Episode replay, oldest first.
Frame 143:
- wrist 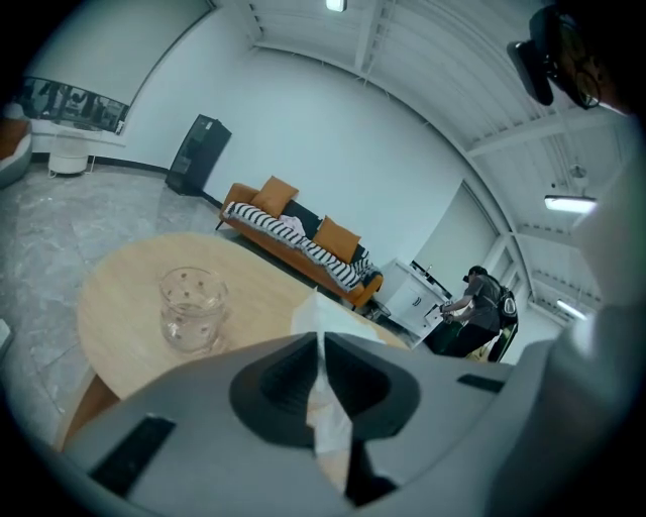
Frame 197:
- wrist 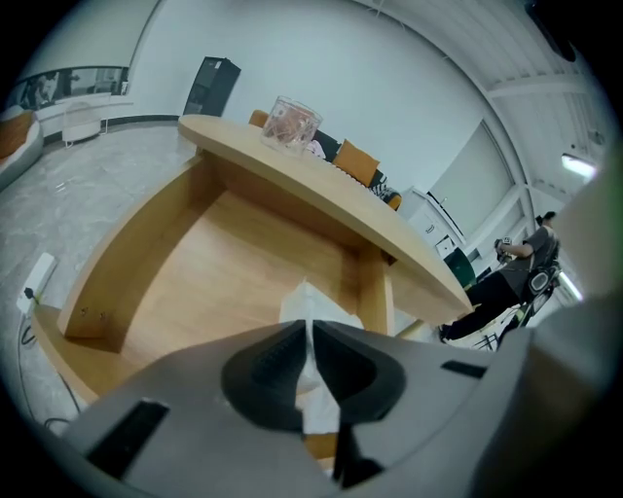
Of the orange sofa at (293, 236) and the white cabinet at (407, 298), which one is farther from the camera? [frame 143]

The white cabinet, it's more distant.

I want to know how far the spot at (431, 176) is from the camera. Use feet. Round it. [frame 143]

Looks like 6 feet.

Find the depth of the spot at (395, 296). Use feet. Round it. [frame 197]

It's roughly 1 foot from the lens.

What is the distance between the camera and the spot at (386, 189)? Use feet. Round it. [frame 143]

6 feet.

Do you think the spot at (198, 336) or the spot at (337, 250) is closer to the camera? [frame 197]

The spot at (198, 336) is nearer.

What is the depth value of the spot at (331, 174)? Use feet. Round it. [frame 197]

1 foot from the camera.

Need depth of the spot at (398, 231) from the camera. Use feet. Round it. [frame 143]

6 feet, roughly.

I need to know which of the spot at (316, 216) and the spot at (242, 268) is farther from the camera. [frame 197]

The spot at (316, 216) is the more distant one.

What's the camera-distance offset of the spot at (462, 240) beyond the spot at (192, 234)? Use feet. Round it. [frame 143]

Close to 5 feet.

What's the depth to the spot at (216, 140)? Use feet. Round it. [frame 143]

It's about 5 feet away.

